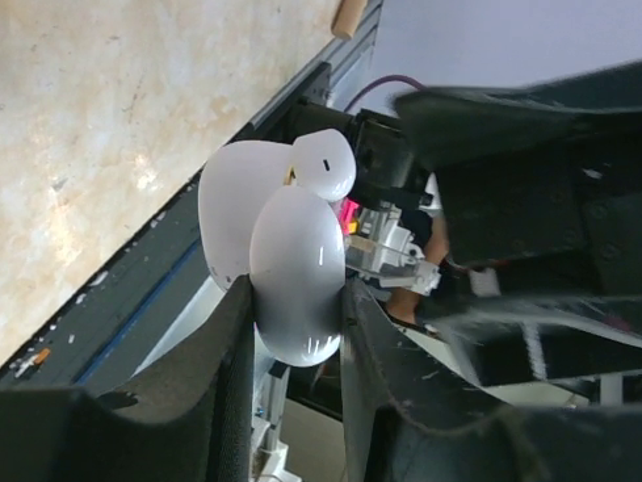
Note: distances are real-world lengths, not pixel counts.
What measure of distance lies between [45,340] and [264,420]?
0.698 metres

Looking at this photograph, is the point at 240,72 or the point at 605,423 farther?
the point at 240,72

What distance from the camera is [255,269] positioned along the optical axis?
134 millimetres

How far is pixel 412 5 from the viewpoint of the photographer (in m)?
0.763

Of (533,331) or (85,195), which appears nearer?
(533,331)

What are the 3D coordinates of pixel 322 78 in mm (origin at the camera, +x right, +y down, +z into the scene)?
(1, -177, 612)

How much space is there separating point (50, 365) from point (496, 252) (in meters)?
0.269

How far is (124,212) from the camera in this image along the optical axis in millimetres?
351

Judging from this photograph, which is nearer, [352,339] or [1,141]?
[352,339]

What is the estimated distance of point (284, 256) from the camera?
0.129m

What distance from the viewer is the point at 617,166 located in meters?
0.193

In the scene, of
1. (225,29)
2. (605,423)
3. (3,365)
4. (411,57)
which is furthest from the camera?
(411,57)

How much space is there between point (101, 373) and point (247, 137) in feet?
0.737

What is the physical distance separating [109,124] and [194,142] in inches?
4.26

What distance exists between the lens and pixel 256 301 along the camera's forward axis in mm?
136

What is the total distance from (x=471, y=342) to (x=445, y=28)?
66.4 centimetres

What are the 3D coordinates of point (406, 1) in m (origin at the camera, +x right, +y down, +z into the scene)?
(0.116, -0.326, 0.764)

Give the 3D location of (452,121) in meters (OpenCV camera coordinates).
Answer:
(0.040, -0.036, 0.172)

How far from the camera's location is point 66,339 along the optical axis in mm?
337

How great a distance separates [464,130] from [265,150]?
67mm

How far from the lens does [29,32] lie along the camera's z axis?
8.98 inches

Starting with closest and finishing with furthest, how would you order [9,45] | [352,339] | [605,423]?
[605,423] < [352,339] < [9,45]

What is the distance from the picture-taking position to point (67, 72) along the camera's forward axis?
0.258 meters
